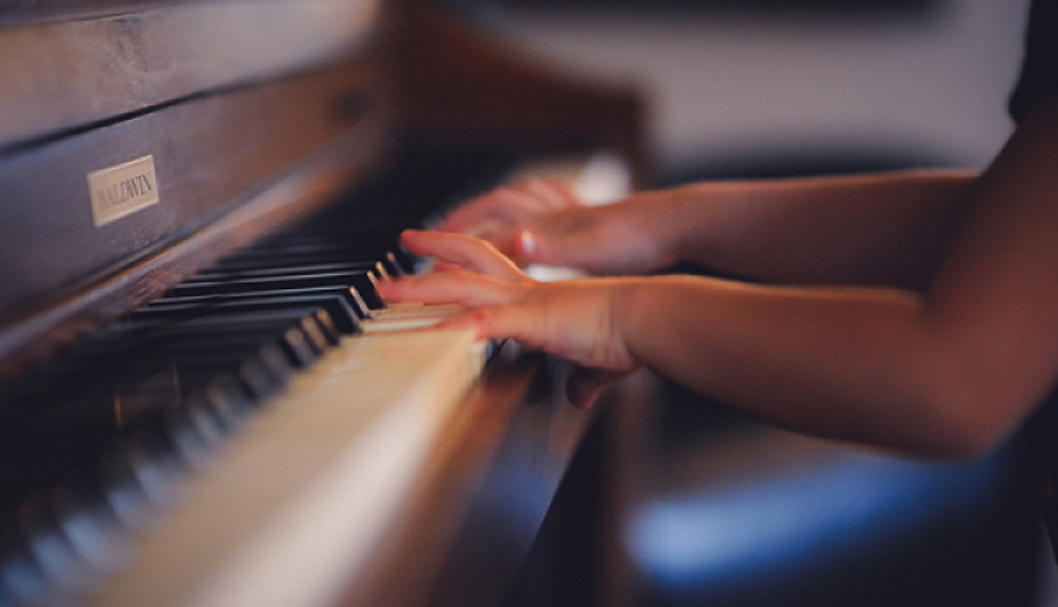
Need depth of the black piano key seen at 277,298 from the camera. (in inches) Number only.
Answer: 19.9
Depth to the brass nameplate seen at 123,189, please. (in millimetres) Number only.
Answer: 518
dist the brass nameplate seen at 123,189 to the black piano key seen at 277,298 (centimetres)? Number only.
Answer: 7.1
